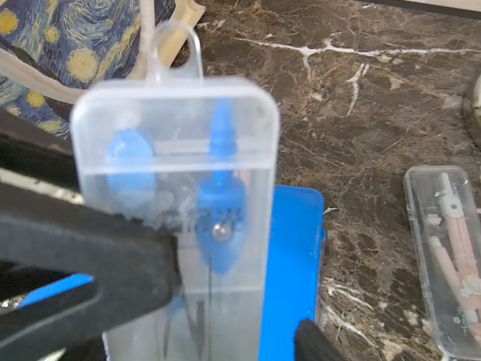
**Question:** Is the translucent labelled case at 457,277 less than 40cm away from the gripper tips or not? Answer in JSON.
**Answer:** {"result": true}

